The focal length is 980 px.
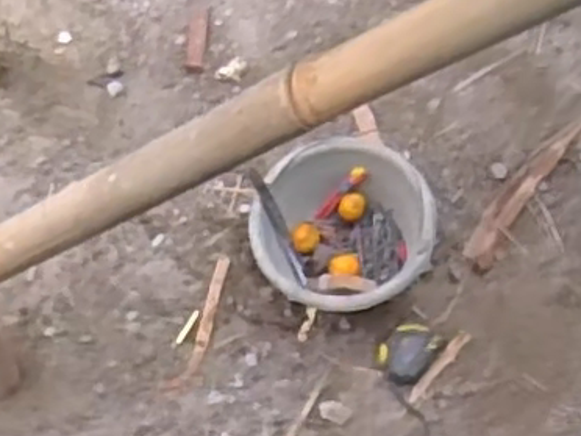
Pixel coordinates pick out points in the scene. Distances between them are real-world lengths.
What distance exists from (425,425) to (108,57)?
2.621ft

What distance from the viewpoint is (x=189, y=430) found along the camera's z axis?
4.636 feet

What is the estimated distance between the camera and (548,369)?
1.43 metres

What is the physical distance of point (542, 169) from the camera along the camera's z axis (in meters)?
1.57

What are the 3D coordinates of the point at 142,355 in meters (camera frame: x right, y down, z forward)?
(-0.221, 0.205, 1.458)

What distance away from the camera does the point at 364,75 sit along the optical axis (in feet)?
2.40

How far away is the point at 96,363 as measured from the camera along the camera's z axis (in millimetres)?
1449

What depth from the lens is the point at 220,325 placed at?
1473 mm

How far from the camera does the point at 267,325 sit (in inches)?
58.09

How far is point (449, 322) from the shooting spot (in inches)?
56.94

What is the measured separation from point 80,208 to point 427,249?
61.1cm

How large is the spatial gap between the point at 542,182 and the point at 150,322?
2.138ft

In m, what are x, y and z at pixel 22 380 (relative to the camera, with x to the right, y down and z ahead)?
(-0.393, 0.239, 1.430)

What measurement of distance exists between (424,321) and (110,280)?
1.578 feet

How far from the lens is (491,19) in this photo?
2.224 ft

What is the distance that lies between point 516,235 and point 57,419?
29.28 inches

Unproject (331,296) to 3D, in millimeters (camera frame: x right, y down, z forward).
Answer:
(58, 109, 1370)

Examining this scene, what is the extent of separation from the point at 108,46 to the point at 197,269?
437mm

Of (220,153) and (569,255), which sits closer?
(220,153)
